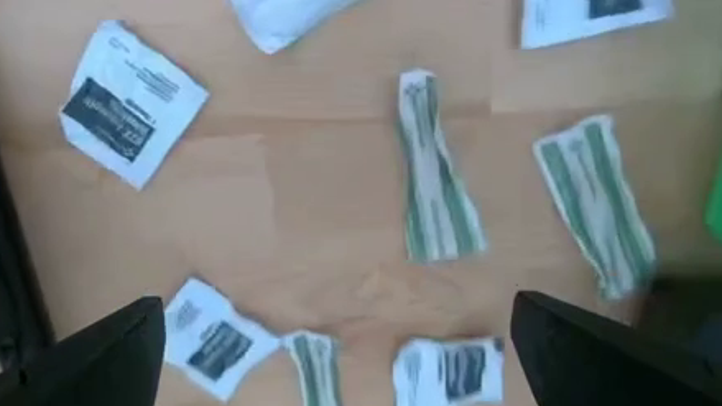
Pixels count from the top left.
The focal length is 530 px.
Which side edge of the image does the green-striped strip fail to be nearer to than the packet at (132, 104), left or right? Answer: Left
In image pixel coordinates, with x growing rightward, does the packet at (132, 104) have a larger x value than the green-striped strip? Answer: No
